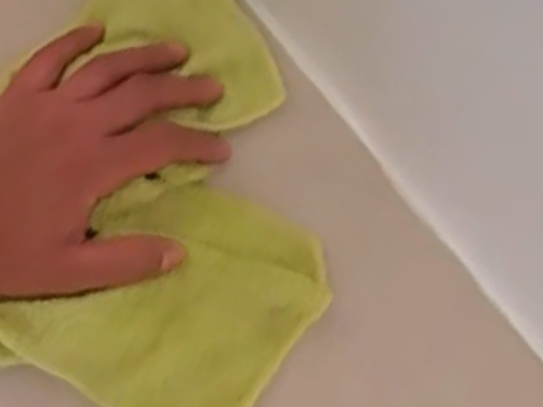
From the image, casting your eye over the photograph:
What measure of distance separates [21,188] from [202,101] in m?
0.10

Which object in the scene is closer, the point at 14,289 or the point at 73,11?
the point at 14,289

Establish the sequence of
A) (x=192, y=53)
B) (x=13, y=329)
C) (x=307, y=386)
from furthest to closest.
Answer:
1. (x=307, y=386)
2. (x=192, y=53)
3. (x=13, y=329)

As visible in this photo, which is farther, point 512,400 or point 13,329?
point 512,400

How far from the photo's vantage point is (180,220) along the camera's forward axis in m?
0.47

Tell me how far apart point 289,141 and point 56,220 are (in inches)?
5.22

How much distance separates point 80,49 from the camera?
0.48m

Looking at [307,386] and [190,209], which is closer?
[190,209]

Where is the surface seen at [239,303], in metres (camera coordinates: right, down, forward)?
(-0.015, 0.046, 0.461)

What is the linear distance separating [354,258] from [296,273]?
5.5 cm

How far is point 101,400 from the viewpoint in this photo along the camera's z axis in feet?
1.46

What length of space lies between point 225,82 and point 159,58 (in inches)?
1.37

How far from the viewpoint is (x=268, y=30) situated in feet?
1.65

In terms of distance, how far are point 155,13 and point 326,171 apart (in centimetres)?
11.6

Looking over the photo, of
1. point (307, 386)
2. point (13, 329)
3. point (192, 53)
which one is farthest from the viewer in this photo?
point (307, 386)

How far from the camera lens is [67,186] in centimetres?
43.6

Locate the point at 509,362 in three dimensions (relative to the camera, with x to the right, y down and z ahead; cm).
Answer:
(11.2, 7.5, 48.6)

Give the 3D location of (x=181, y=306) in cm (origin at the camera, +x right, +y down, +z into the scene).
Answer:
(-4.1, 4.7, 45.8)

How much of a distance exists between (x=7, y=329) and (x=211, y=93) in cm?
14.8

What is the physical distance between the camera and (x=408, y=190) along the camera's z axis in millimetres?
506

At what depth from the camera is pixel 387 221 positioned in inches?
19.41

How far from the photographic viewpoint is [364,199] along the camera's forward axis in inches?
19.54

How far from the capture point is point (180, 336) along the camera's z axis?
1.489 ft
